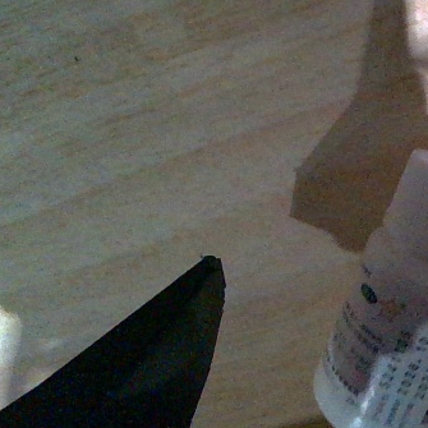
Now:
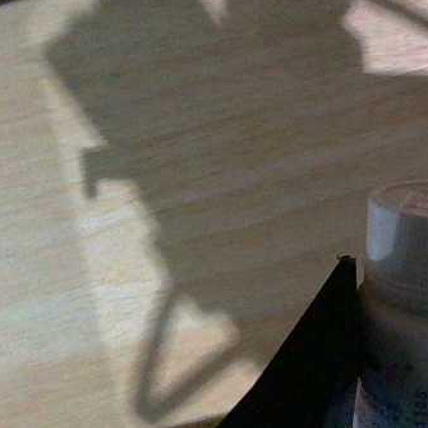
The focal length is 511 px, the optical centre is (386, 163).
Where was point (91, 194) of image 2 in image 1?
out of view
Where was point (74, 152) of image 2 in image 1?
out of view
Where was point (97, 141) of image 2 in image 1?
out of view
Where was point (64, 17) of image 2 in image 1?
out of view
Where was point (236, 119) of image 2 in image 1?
out of view
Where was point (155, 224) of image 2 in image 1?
out of view
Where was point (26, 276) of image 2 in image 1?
out of view
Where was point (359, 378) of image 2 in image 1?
on the gripper
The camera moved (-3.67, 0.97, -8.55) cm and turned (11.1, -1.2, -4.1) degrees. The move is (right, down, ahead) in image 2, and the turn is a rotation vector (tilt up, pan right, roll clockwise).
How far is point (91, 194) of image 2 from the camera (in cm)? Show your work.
Match in image 1: out of view, so can't triangulate
Depth by eye ~ 21.3 cm
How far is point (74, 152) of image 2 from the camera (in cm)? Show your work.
Match in image 1: out of view, so can't triangulate
Depth by eye ~ 21.3 cm
